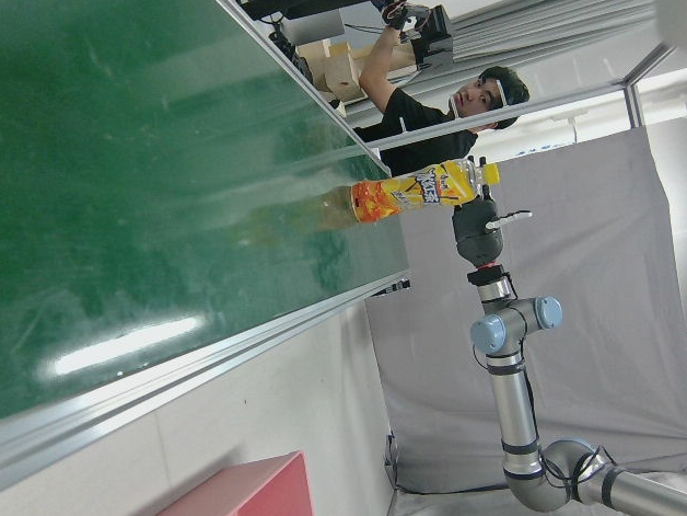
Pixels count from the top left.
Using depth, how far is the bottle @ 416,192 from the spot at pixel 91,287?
Approx. 0.669 m.
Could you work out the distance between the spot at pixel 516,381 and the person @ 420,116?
Approx. 0.960 m.
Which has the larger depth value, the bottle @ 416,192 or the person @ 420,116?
The person.
